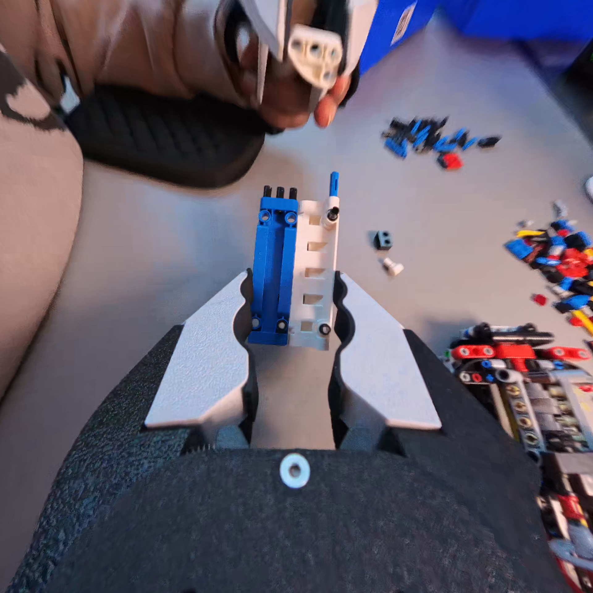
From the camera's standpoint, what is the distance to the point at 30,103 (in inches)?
7.08

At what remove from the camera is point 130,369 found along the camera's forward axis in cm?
16.6

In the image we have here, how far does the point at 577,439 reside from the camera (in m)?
0.135

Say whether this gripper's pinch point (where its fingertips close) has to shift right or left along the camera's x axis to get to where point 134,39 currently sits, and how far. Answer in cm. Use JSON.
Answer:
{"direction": "left", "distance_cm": 14.6}

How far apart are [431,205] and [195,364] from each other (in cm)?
26.1

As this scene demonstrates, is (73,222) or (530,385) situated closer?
(530,385)

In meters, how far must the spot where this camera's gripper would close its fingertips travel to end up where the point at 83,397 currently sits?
0.155

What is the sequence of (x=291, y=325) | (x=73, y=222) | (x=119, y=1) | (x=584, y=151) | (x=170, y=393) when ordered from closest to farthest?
(x=170, y=393)
(x=291, y=325)
(x=73, y=222)
(x=119, y=1)
(x=584, y=151)

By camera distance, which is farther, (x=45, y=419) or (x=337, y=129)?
(x=337, y=129)

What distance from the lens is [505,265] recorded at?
0.222m

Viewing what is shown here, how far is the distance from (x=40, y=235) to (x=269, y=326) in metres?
0.170

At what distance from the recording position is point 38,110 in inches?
7.28

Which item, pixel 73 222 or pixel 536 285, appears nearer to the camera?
pixel 73 222

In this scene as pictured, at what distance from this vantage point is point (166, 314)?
183 millimetres

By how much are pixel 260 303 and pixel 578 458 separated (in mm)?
168

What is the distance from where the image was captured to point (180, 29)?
21.8 cm

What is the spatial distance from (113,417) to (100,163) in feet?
0.897

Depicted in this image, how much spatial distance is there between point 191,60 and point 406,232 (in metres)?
0.253

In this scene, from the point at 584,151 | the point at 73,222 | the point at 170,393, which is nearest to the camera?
the point at 170,393

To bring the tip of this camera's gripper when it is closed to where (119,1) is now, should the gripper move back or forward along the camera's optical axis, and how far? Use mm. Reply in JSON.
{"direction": "forward", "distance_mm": 61}

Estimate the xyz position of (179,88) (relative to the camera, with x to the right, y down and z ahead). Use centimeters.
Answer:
(-11.7, -20.8, 24.8)

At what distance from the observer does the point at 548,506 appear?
0.406ft

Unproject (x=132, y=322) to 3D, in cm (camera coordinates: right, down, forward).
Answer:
(-11.8, 1.9, 17.9)

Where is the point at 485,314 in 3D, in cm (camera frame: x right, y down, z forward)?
(15.2, 1.4, 20.0)

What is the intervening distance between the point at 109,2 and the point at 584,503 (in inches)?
18.37

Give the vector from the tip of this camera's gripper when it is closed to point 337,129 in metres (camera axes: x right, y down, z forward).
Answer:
(0.047, -0.177, 0.133)

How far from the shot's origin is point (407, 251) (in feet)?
0.726
